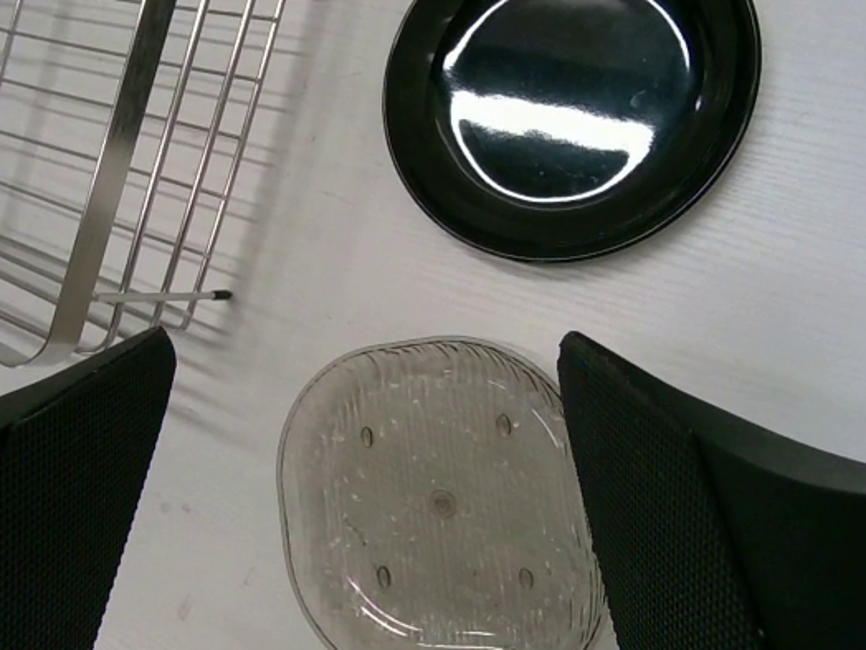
**Question:** gripper has to go right for the dish rack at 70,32? Answer yes or no.
**Answer:** no

**Question:** How big is the sideways gap from the hand to the pale translucent grey plate at 433,521, and which way, in m? Count right as positive.
**Answer:** +0.025

**Question:** lateral offset of the black plate at 574,75 from the end effector's fingertips. Report lengths in m. Use signs: + is right.
**Answer:** +0.081

**Question:** What is the remaining forward travel for the fingers to reach the pale translucent grey plate at 433,521, in m?
**Answer:** 0.015

**Question:** If the end effector travels 0.3 m straight along where it's pointed, does it stop short of the black plate at 574,75? Answer yes or no.
**Answer:** no

**Question:** From where this photo was taken, how far away is the dish rack, in m?
**Answer:** 0.413

